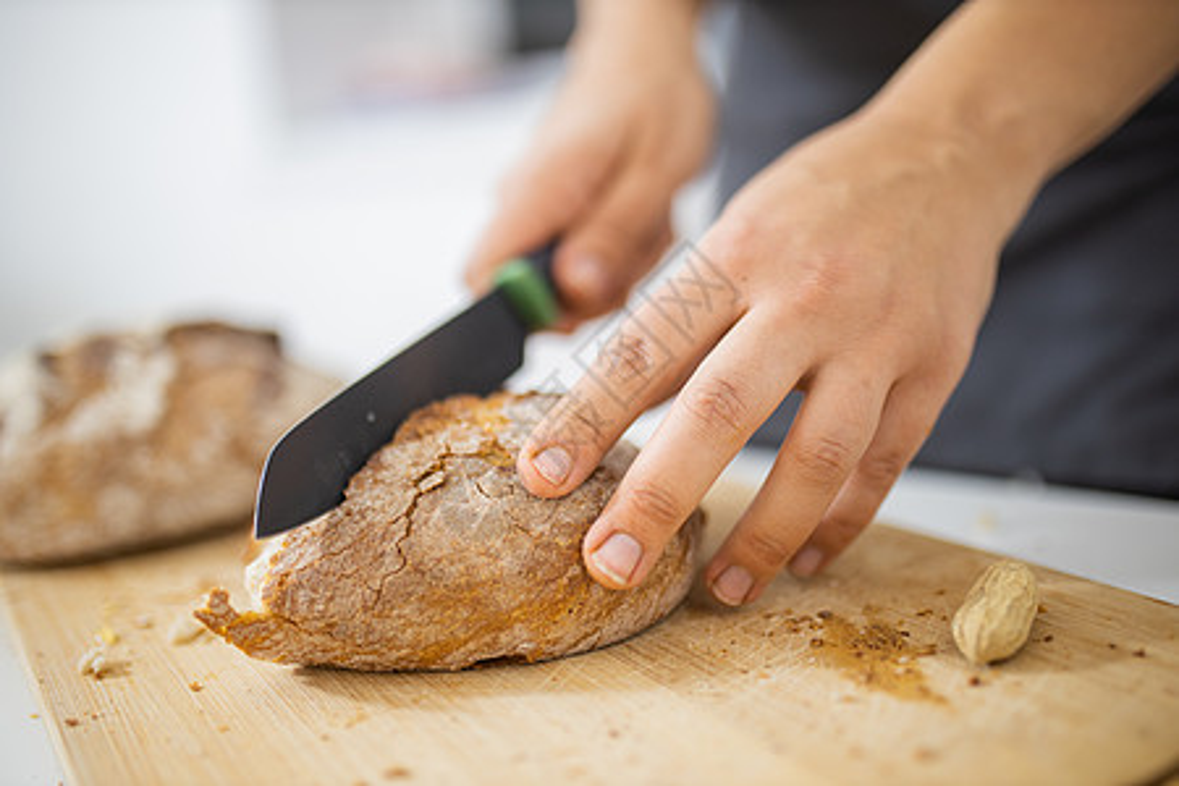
How much does the crusty bread loaf at [449, 556] measure along its longest side? Report lengths in m. Tell me briefly.
Around 0.155 meters long.

Measure the straight-line distance from the crusty bread loaf at [449, 556] to the knife at [404, 391]. Report lengths in m. Tell me briefly.
Around 0.080 meters, point to point.

